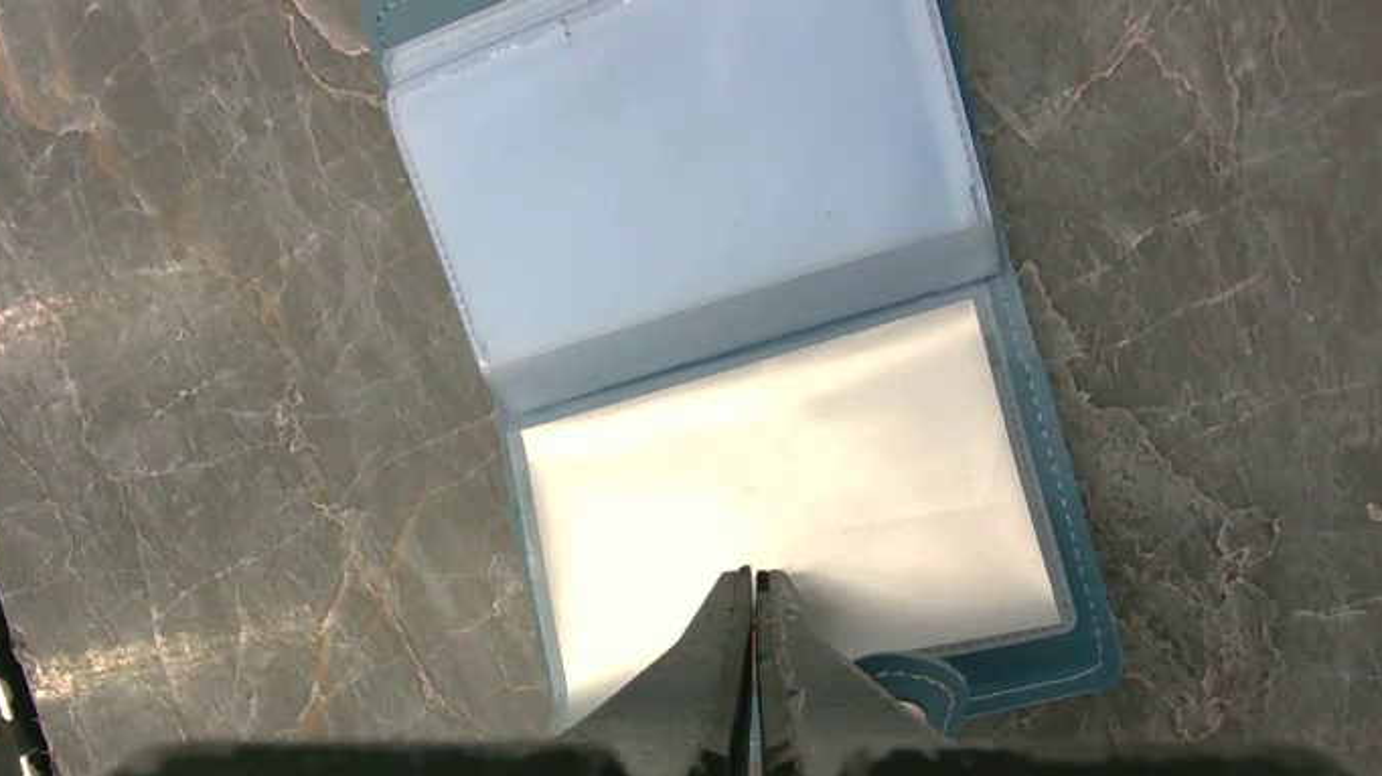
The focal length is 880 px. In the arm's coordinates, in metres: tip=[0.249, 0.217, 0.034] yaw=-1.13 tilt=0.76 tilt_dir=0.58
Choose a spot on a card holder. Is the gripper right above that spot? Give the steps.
Card holder: pixel (698, 173)
Where the gripper would land: (772, 553)
Error right in the image ~ -0.011 m
Error up in the image ~ 0.070 m
Image right, in the arm's axes = (cos(yaw), sin(yaw)) = (cos(-1.13), sin(-1.13)) = (0.427, -0.904)
Image up, in the arm's axes = (-sin(yaw), cos(yaw)) = (0.904, 0.427)
Move = error right * image right + error up * image up = -0.011 * (0.427, -0.904) + 0.070 * (0.904, 0.427) = (0.059, 0.040) m
Goal = tip + move = (0.249, 0.217) + (0.059, 0.040) = (0.308, 0.257) m
Length of the move = sqrt(0.059**2 + 0.040**2) = 0.071 m
Lined up (within 0.02 m)? 0.071 >= 0.02, so no
